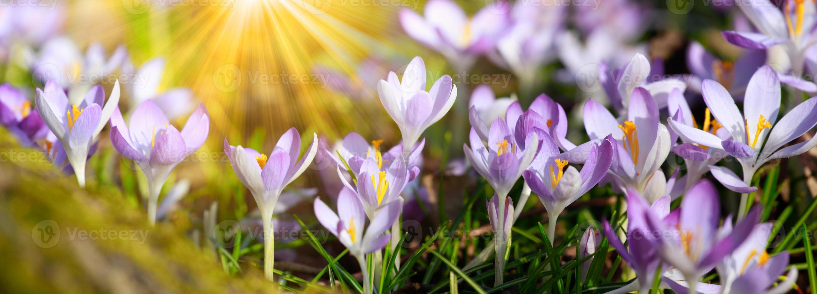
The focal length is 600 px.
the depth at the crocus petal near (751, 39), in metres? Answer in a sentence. The camera is separated from the crocus petal near (751, 39) by 0.278 m.
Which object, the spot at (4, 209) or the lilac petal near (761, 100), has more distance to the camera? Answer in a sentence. Measured from the camera, the farther of the spot at (4, 209) and the lilac petal near (761, 100) is the lilac petal near (761, 100).
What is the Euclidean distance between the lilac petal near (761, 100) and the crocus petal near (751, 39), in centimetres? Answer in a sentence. The estimated distance from the crocus petal near (751, 39) to the lilac petal near (761, 100) is 4.4 cm.
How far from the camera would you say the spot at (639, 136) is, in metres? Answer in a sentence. Looking through the camera, the spot at (639, 136) is about 0.245 m away.
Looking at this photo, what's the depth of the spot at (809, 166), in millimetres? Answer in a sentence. The z-distance from the camera to the spot at (809, 166) is 306 mm.
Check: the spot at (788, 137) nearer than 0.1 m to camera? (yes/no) no
